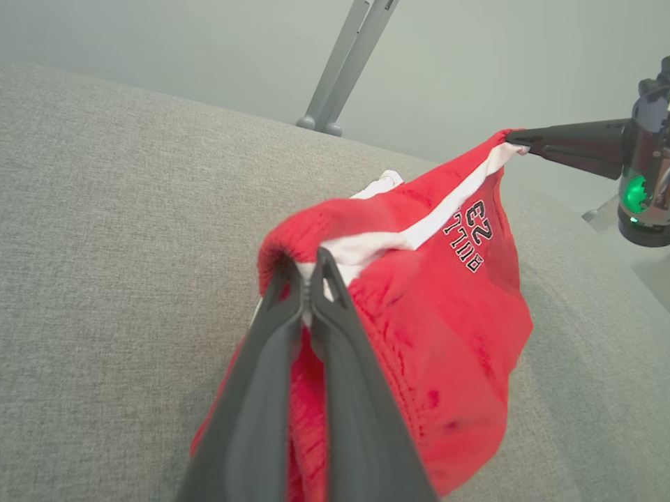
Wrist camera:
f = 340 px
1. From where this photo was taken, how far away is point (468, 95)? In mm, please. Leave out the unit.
761
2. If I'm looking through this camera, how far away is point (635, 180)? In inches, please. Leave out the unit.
9.5
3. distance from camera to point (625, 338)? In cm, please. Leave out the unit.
41.3
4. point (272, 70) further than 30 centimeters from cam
yep
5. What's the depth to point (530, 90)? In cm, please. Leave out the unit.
79.3
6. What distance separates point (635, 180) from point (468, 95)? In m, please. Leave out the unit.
0.602
